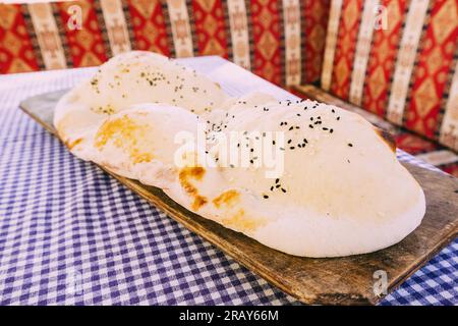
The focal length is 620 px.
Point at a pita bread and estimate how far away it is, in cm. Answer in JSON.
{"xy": [253, 195], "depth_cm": 52.6}
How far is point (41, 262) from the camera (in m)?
0.534
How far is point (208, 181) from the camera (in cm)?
53.3
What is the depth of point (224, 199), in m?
0.517
